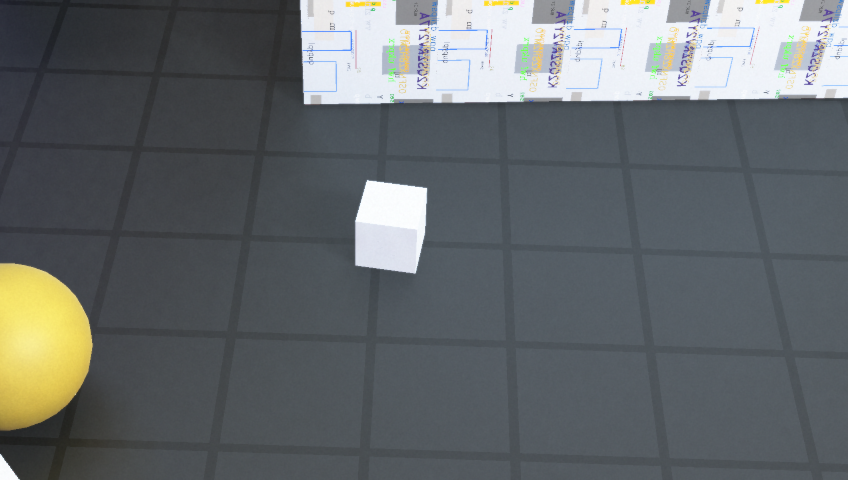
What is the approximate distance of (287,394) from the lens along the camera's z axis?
1.625 feet

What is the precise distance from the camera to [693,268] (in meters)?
0.548

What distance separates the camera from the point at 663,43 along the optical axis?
0.602 meters

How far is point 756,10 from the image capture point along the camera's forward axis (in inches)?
23.35

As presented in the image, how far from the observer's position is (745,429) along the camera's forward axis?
49.1 cm

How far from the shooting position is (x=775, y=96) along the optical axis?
627 millimetres

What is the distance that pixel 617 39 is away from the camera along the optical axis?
599 mm

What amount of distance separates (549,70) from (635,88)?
0.041 metres

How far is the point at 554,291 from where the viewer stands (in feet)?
1.761

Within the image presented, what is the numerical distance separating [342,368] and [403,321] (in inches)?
1.28

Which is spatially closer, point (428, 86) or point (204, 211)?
point (204, 211)

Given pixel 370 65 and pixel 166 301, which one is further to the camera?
pixel 370 65

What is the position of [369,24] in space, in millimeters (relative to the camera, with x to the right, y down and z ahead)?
(-23, -92, 586)

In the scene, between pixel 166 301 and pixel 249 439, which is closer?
pixel 249 439

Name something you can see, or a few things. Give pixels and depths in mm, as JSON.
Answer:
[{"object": "block", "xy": [390, 226], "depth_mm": 526}]

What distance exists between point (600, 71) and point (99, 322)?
245mm

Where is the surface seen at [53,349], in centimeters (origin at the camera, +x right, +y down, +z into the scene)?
(-12.1, 3.6, 45.1)

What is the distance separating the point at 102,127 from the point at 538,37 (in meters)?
0.193
